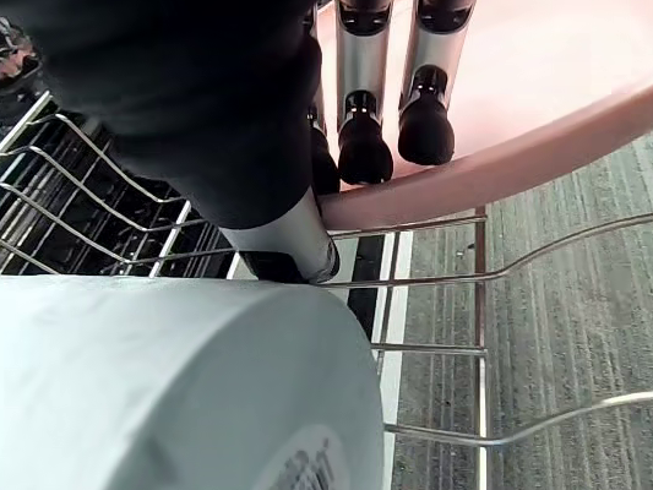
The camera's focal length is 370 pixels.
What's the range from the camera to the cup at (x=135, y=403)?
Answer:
~0.047 meters
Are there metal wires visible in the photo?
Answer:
Yes, metal wires are visible in the photo.
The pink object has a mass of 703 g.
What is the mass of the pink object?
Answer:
703 g
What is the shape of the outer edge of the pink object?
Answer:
The outer edge of the pink object is curved.
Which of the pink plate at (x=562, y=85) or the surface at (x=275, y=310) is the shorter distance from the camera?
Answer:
the surface at (x=275, y=310)
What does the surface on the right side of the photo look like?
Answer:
It is a grey surface with a streaked, lined pattern.
